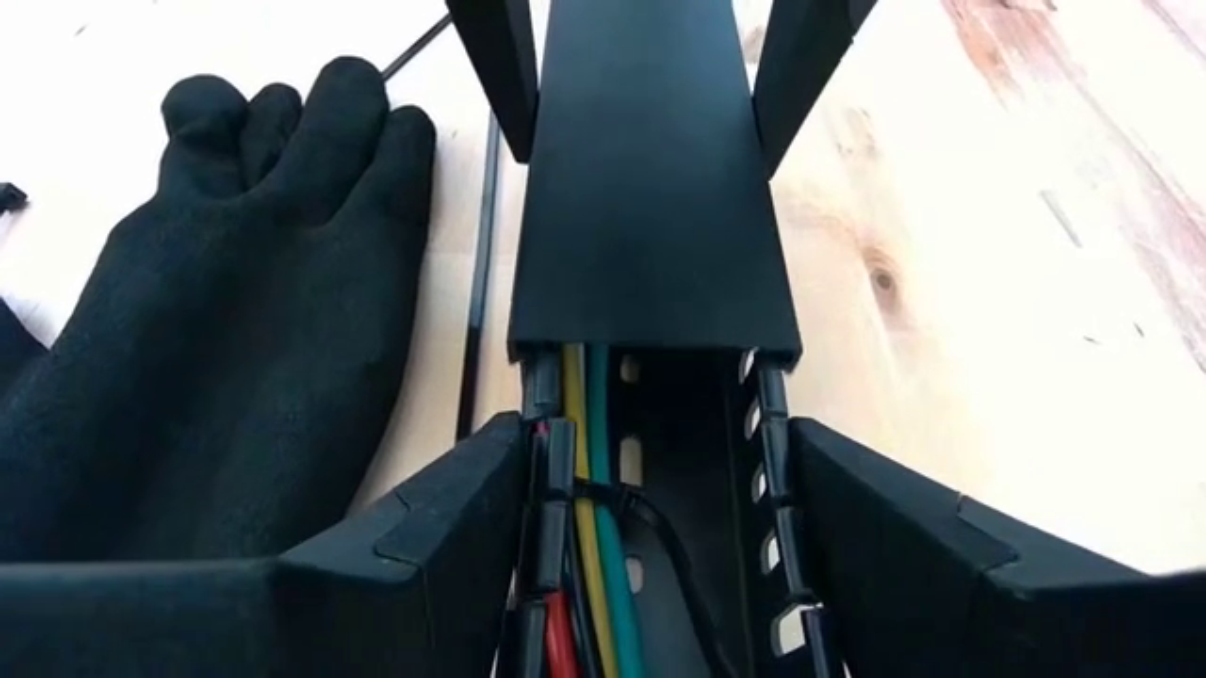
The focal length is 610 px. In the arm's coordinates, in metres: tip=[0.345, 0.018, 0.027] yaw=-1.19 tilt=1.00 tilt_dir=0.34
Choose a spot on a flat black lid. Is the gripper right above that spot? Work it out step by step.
Flat black lid: pixel (649, 179)
Where the gripper would land: (653, 492)
Gap right in the image ≈ -0.004 m
Gap up in the image ≈ 0.048 m
Image right, in the arm's axes = (cos(yaw), sin(yaw)) = (cos(-1.19), sin(-1.19)) = (0.372, -0.928)
Image up, in the arm's axes = (-sin(yaw), cos(yaw)) = (0.928, 0.372)
Move = gap right × image right + gap up × image up = -0.004 × (0.372, -0.928) + 0.048 × (0.928, 0.372) = (0.043, 0.022) m
New position = tip + move = (0.345, 0.018) + (0.043, 0.022) = (0.388, 0.040) m
Length of the move = √(0.043² + 0.022²) = 0.048 m
Lined up (within 0.02 m)? 0.048 ≥ 0.02, so no
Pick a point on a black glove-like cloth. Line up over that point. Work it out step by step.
Black glove-like cloth: pixel (208, 322)
Where the gripper would land: (653, 492)
Gap right in the image ≈ -0.099 m
Gap up in the image ≈ 0.034 m
Image right, in the arm's axes = (cos(yaw), sin(yaw)) = (cos(-1.19), sin(-1.19)) = (0.372, -0.928)
Image up, in the arm's axes = (-sin(yaw), cos(yaw)) = (0.928, 0.372)
Move = gap right × image right + gap up × image up = -0.099 × (0.372, -0.928) + 0.034 × (0.928, 0.372) = (-0.005, 0.105) m
New position = tip + move = (0.345, 0.018) + (-0.005, 0.105) = (0.340, 0.123) m
Length of the move = √((-0.005)² + 0.105²) = 0.105 m
Lined up already (within 0.02 m)? 0.105 ≥ 0.02, so no
